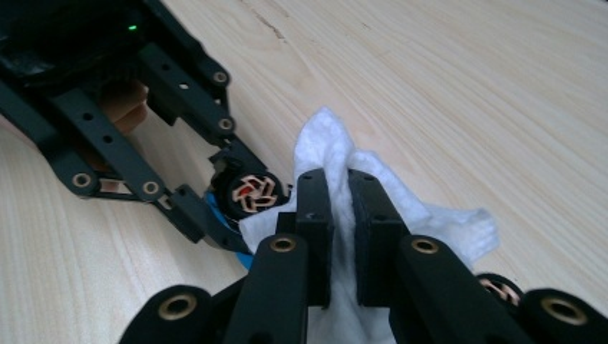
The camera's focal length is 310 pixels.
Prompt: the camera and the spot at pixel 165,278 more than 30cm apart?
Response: no

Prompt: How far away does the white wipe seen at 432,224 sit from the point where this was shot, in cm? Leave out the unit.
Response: 10.7

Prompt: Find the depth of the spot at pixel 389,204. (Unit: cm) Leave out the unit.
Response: 8.2

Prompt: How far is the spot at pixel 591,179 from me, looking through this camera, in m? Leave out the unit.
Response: 0.204

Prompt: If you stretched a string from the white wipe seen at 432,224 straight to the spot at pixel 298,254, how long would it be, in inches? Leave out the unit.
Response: 2.4

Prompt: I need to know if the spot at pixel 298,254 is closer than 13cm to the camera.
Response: yes

